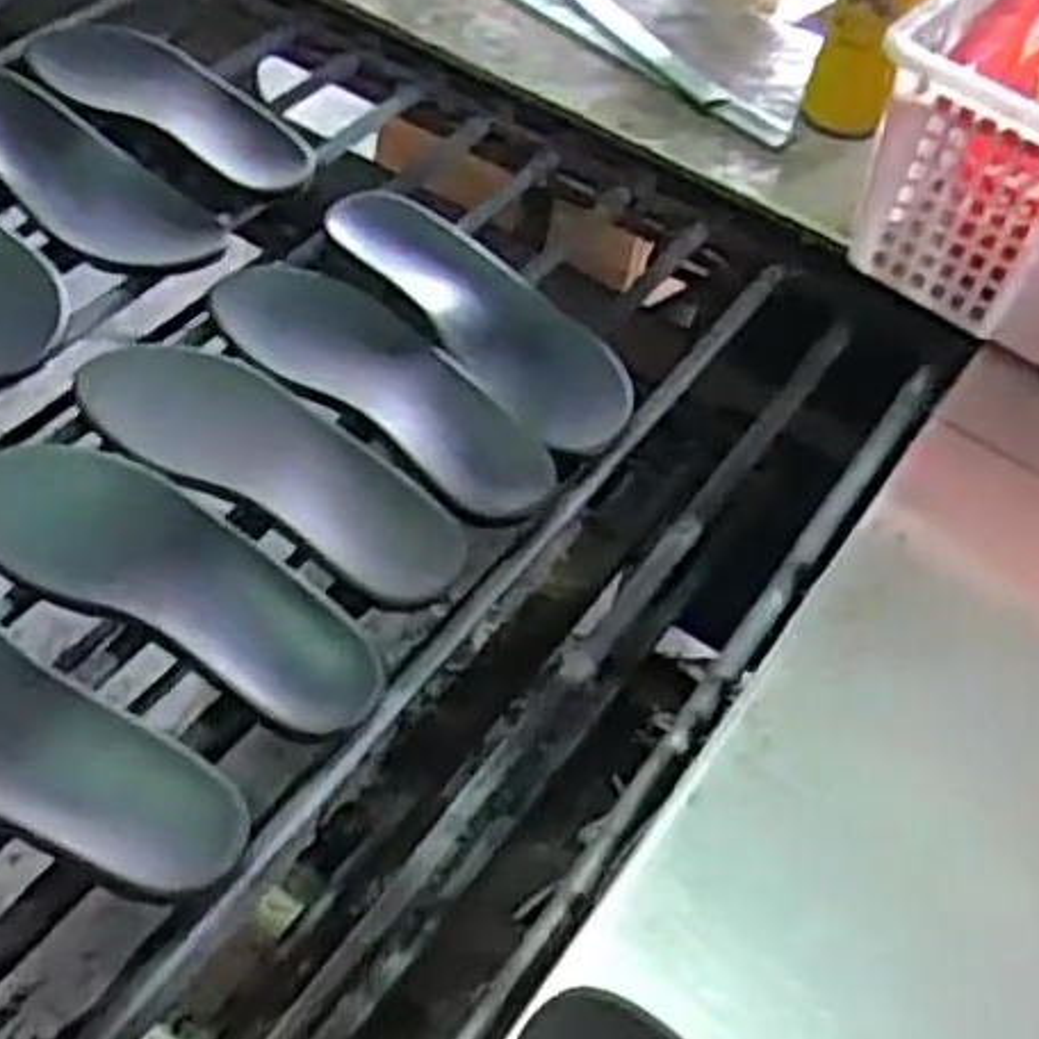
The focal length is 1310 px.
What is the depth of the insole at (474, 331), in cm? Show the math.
Opposite edges: (343, 197), (620, 431)
Physical size ≈ 23.5 cm
Size in the image = √((620 - 343)² + (431 - 197)²) = 363 px
Depth = focal length · physical size / size in the image = 1310 · 23.5 / 363 = 84.8 cm
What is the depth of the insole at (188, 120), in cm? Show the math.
Opposite edges: (38, 35), (313, 175)
Physical size ≈ 23.0 cm
Size in the image = √((313 - 38)² + (175 - 35)²) = 309 px
Depth = focal length · physical size / size in the image = 1310 · 23.0 / 309 = 97.5 cm
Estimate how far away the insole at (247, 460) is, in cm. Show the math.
Opposite edges: (95, 355), (462, 575)
Physical size ≈ 25.1 cm
Size in the image = √((462 - 95)² + (575 - 355)²) = 428 px
Depth = focal length · physical size / size in the image = 1310 · 25.1 / 428 = 76.8 cm
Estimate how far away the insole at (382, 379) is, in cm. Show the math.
Opposite edges: (232, 274), (546, 503)
Physical size ≈ 24.0 cm
Size in the image = √((546 - 232)² + (503 - 274)²) = 389 px
Depth = focal length · physical size / size in the image = 1310 · 24.0 / 389 = 80.8 cm
